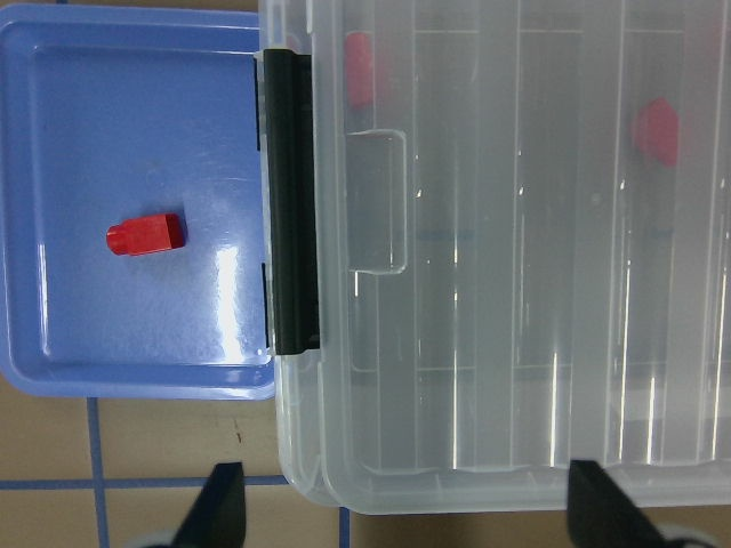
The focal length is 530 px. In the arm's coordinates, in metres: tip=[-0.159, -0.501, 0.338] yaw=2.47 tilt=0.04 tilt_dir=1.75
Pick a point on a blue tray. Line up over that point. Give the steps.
Blue tray: at (128, 113)
Spot straight below the gripper: (372, 291)
Error right in the image: about -0.213 m
Error up in the image: about 0.162 m
Image right, in the arm's axes = (cos(yaw), sin(yaw)) = (cos(2.47), sin(2.47)) = (-0.783, 0.622)
Image up, in the arm's axes = (-sin(yaw), cos(yaw)) = (-0.622, -0.783)
Move = error right * image right + error up * image up = -0.213 * (-0.783, 0.622) + 0.162 * (-0.622, -0.783) = (0.066, -0.259) m
New position = tip + move = (-0.159, -0.501) + (0.066, -0.259) = (-0.093, -0.760) m
Distance to move = sqrt(0.066^2 + (-0.259)^2) = 0.267 m
Lined up to begin with (within 0.02 m)? 0.267 >= 0.02, so no
